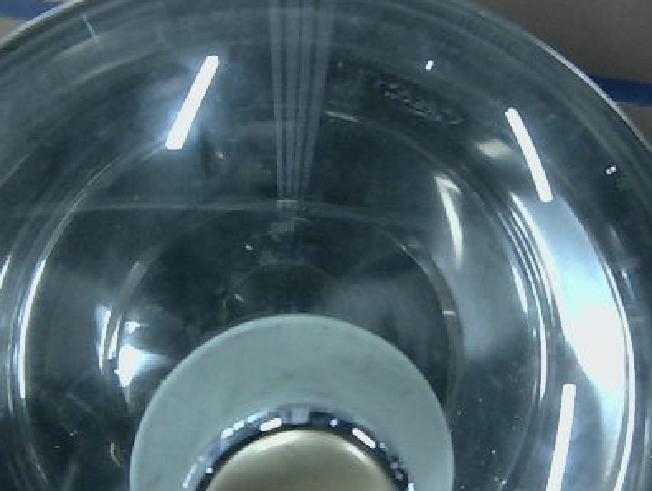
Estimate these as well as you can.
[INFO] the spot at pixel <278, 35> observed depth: 8.1 inches
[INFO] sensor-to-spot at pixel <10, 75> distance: 7.6 inches
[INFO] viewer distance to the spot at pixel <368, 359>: 6.4 inches
